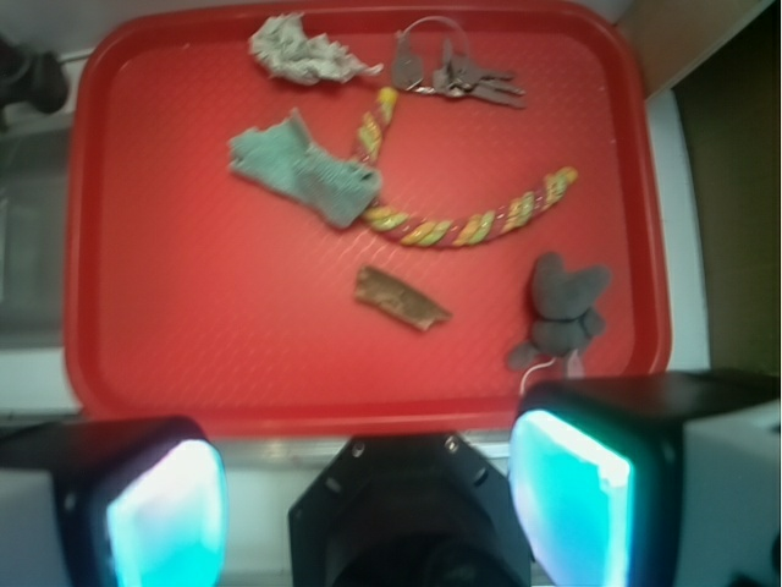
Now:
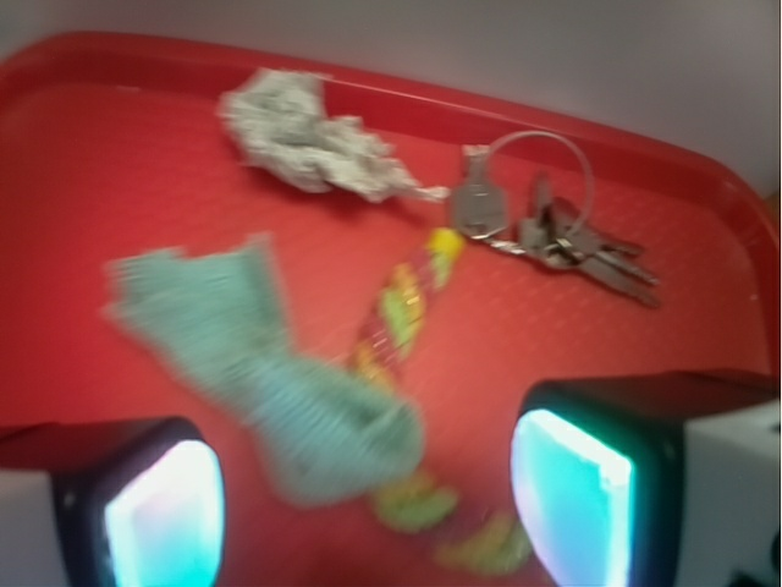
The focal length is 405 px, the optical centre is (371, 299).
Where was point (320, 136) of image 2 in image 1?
[307, 51]
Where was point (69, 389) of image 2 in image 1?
[218, 210]
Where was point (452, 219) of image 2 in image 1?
[392, 81]
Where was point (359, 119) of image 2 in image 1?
[325, 34]
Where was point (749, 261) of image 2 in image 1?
[599, 65]
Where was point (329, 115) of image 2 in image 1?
[308, 37]
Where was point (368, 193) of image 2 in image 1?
[340, 78]
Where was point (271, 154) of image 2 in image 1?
[284, 69]
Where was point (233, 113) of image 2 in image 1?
[258, 50]
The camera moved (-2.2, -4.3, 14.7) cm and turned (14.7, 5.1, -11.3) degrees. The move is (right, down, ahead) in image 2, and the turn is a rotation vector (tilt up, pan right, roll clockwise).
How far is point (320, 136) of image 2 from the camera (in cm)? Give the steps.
Same point in image 1: (307, 51)
Lens distortion: too large to triangulate
Depth by eye ≈ 14.5 cm
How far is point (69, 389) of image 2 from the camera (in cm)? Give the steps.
Same point in image 1: (218, 210)
Lens distortion: too large to triangulate
Depth by eye ≈ 12.7 cm
